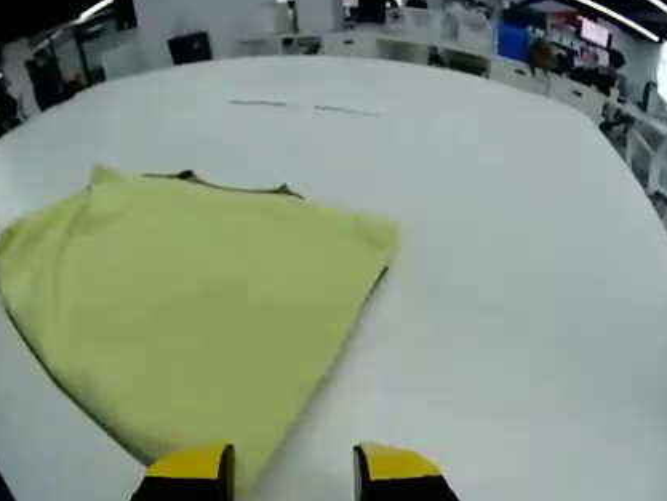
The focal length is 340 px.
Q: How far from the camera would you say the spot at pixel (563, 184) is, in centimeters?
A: Roughly 34.1 centimeters.
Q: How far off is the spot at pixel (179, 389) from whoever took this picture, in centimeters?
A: Looks like 15.1 centimeters.
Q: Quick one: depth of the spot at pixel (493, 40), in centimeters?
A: Around 179.4 centimeters.
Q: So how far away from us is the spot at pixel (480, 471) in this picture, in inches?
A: Around 4.7 inches.
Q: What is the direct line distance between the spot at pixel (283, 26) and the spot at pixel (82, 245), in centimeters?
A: Straight line: 272.4 centimeters.
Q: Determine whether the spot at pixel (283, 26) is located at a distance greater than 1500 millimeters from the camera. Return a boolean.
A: True
